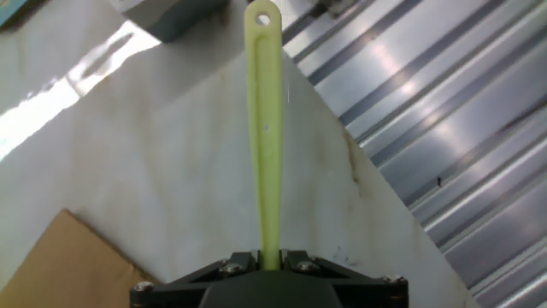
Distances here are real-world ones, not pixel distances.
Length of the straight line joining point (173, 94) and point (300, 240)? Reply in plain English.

The direct distance between point (173, 94) and point (300, 240) works out to 5.9 in.

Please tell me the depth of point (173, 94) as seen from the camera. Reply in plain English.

From the lens, point (173, 94) is about 12.0 in away.

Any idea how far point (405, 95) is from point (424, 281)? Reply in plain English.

A straight line from point (405, 95) to point (424, 281) would be 5.5 in long.

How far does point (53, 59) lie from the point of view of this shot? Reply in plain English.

The depth of point (53, 59) is 12.3 in.

